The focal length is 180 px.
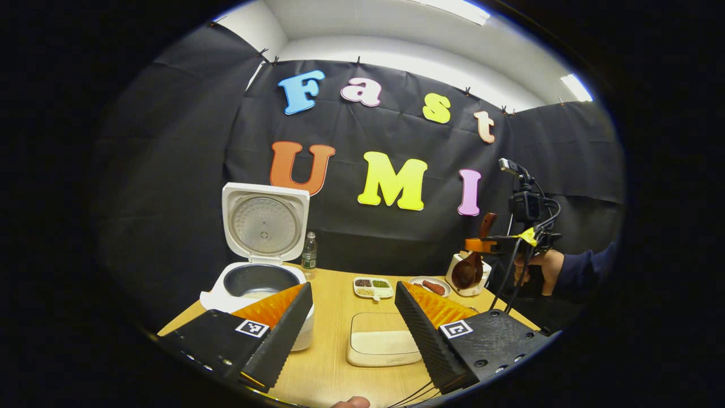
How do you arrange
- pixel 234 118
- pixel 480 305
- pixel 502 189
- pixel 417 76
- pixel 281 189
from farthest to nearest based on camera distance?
pixel 502 189 > pixel 417 76 > pixel 234 118 > pixel 480 305 > pixel 281 189

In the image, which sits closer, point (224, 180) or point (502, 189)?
point (224, 180)

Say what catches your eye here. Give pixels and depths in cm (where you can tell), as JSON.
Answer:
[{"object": "worktop", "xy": [334, 362]}, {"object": "rice cooker", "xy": [254, 283], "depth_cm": 40.5}]

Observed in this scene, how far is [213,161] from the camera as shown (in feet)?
2.047

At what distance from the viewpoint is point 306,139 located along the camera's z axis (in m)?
0.770

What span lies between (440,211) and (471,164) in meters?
0.364

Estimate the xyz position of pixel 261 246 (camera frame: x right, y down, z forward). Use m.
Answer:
(-0.273, 0.122, 0.430)

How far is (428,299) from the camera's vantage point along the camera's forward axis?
0.352 ft

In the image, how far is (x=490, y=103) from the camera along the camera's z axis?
0.809 m

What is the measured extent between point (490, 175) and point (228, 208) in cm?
122.0

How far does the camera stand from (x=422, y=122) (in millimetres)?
812

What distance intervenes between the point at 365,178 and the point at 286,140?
434 mm

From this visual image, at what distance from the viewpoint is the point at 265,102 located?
695 millimetres

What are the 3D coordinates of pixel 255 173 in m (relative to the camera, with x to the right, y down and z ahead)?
(-0.496, -0.180, 0.735)

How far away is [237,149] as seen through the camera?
0.693m

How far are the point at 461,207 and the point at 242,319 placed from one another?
3.315ft

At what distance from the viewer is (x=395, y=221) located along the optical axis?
0.866m

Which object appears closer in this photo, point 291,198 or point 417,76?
point 291,198
